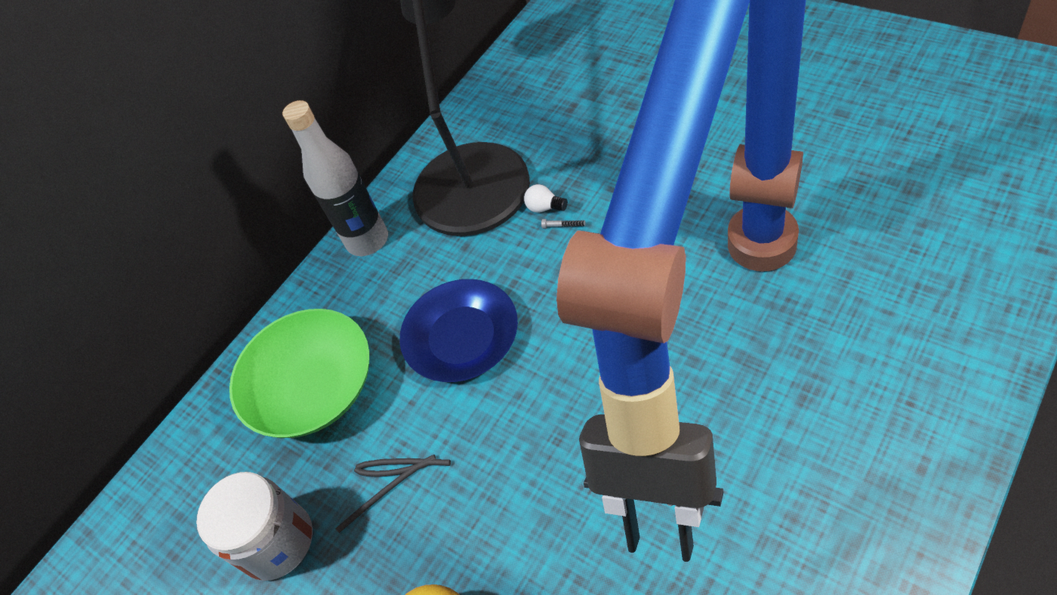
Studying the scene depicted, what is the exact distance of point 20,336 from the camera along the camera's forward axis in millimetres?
977

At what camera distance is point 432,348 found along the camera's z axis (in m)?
0.996

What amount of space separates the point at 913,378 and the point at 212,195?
0.894 metres

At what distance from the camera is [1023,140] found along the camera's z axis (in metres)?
1.011

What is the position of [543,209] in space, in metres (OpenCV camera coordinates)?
(0.019, -0.112, 1.072)

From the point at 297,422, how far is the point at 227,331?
13.59 inches

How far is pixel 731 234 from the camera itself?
0.971 m

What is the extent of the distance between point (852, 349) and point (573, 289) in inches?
20.09

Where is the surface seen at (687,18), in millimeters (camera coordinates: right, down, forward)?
(98, -172, 519)

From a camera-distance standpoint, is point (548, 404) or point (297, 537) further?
point (548, 404)

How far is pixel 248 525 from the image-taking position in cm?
80.7

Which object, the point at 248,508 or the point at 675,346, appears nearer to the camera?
the point at 248,508

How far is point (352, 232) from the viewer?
3.495 ft

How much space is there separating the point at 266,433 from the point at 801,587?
0.574m

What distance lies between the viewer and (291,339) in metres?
1.026

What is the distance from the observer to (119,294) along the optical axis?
106.9cm

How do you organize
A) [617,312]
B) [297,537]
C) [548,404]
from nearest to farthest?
[617,312] → [297,537] → [548,404]
